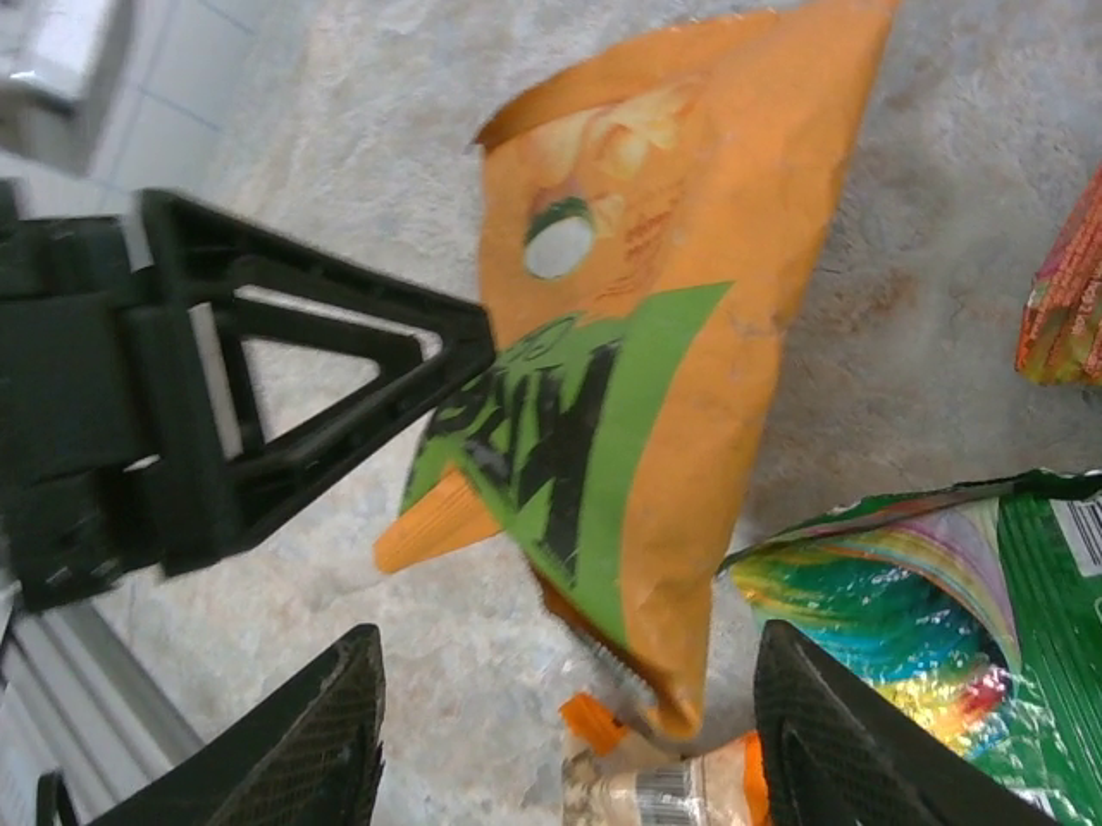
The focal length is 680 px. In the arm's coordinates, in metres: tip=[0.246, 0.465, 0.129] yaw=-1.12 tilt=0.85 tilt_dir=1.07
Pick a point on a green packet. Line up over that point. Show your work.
Green packet: pixel (954, 597)
Spot straight below the gripper: (695, 631)
Offset right in the picture: about 0.041 m
Offset up in the picture: about 0.005 m
Picture right, in the arm's axes = (cos(yaw), sin(yaw)) = (cos(-1.12), sin(-1.12)) = (0.436, -0.900)
Picture up, in the arm's axes = (-sin(yaw), cos(yaw)) = (0.900, 0.436)
Move = offset right * picture right + offset up * picture up = 0.041 * (0.436, -0.900) + 0.005 * (0.900, 0.436) = (0.022, -0.035) m
New position = tip + move = (0.246, 0.465) + (0.022, -0.035) = (0.268, 0.430) m
Distance to move = sqrt(0.022^2 + (-0.035)^2) = 0.041 m
Lined up before moving (within 0.02 m)? 0.041 >= 0.02, so no
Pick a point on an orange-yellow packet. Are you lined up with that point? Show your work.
Orange-yellow packet: pixel (663, 181)
Spot straight below the gripper: (695, 631)
Offset right in the picture: about -0.008 m
Offset up in the picture: about 0.104 m
Picture right, in the arm's axes = (cos(yaw), sin(yaw)) = (cos(-1.12), sin(-1.12)) = (0.436, -0.900)
Picture up, in the arm's axes = (-sin(yaw), cos(yaw)) = (0.900, 0.436)
Move = offset right * picture right + offset up * picture up = -0.008 * (0.436, -0.900) + 0.104 * (0.900, 0.436) = (0.090, 0.053) m
New position = tip + move = (0.246, 0.465) + (0.090, 0.053) = (0.336, 0.518) m
Distance to move = sqrt(0.090^2 + 0.053^2) = 0.104 m
Lined up (within 0.02 m)? 0.104 >= 0.02, so no
